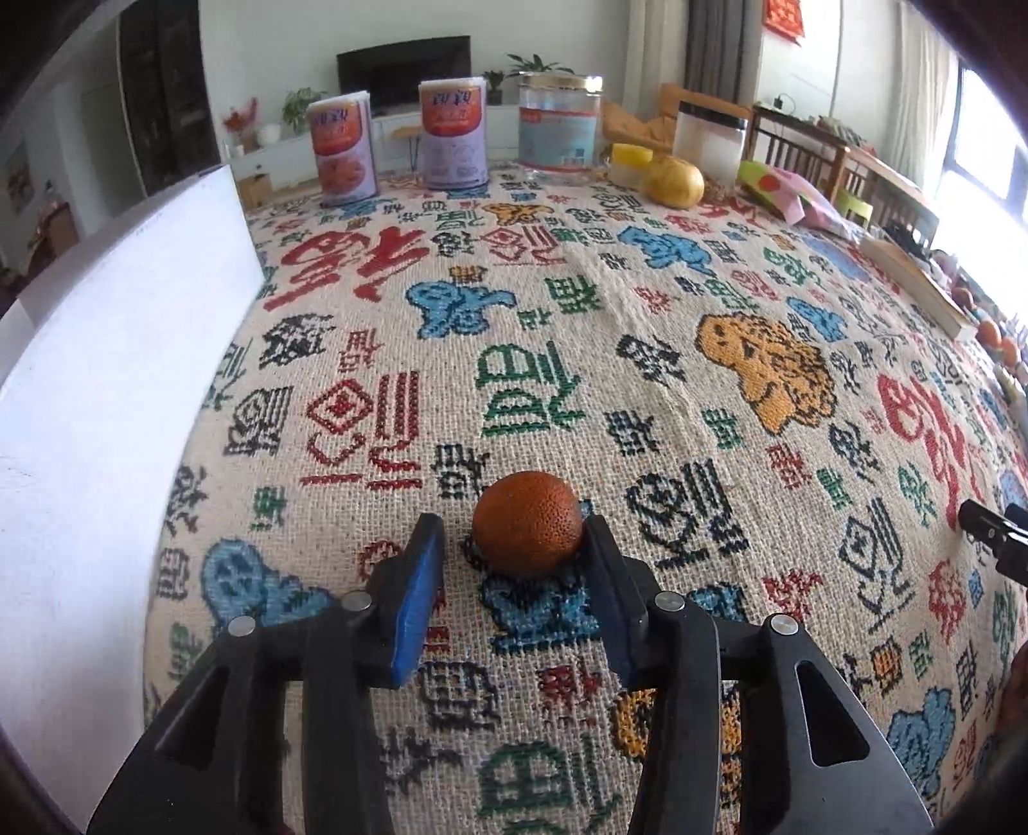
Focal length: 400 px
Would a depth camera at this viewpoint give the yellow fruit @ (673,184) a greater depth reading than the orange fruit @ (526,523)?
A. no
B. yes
B
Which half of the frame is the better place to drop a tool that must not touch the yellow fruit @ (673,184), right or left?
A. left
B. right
A
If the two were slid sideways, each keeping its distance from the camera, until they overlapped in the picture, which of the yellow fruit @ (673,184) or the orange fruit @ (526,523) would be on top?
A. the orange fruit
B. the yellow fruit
A
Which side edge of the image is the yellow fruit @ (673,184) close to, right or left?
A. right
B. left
A
